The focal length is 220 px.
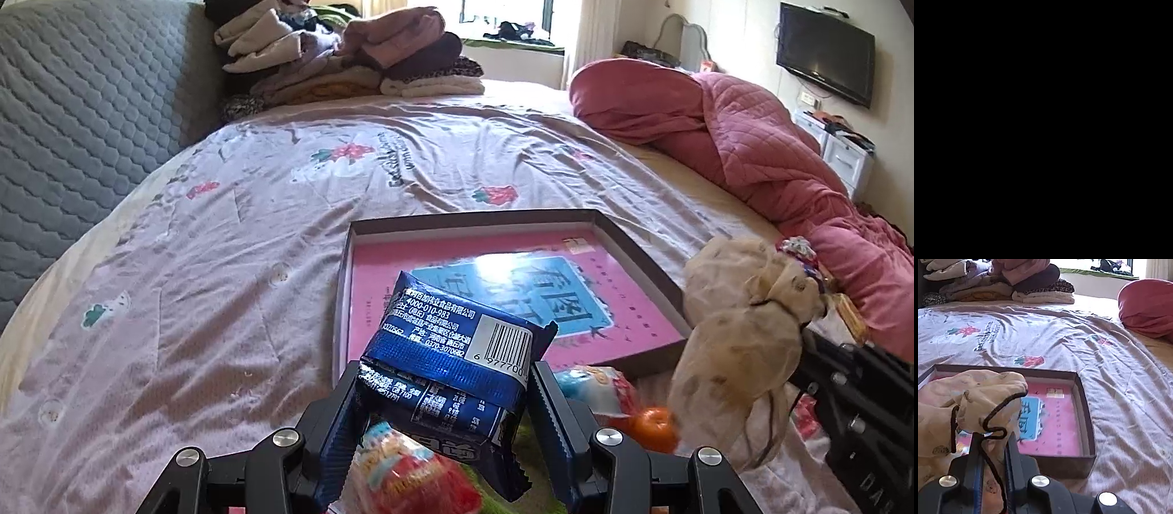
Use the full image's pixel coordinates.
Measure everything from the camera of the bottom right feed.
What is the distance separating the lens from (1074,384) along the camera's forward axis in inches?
16.92

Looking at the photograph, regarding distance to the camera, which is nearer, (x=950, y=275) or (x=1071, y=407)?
(x=1071, y=407)

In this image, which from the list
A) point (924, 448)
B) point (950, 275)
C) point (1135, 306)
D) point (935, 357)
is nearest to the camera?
point (924, 448)

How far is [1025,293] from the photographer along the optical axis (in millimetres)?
1233

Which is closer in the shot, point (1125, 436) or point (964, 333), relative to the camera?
point (1125, 436)

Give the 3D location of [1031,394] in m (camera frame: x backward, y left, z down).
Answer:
(-0.403, 0.025, 0.014)

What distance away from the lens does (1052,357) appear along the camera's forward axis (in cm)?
56.2

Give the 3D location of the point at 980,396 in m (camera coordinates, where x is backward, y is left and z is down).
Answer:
(-0.106, 0.032, 0.005)

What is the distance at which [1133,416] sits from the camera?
34.7 centimetres

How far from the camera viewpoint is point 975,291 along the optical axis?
1.244 m

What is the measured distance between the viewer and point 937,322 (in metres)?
0.756

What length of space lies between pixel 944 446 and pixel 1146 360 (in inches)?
21.73

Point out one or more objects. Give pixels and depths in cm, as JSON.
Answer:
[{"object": "beige drawstring pouch", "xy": [961, 403], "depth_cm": 10.4}]

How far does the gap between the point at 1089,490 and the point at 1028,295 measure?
119.8cm

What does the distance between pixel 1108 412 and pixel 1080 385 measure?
0.068 meters

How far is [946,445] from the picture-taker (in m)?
0.102

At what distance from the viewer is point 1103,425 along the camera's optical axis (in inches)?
13.39

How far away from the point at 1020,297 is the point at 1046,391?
999 mm
